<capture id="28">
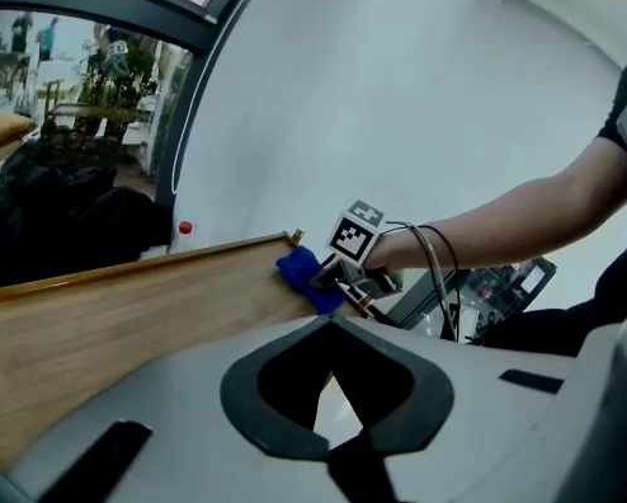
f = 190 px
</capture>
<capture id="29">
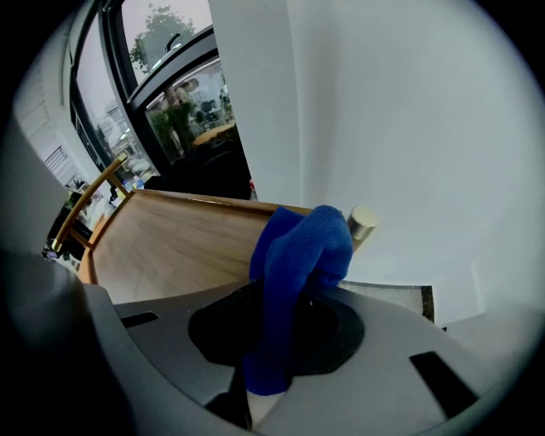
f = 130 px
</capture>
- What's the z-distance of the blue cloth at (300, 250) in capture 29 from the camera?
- ~8.2 cm
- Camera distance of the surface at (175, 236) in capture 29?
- ~16.4 cm
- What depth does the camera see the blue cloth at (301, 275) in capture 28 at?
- ~38.4 cm
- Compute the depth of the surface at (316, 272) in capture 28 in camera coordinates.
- ~38.1 cm
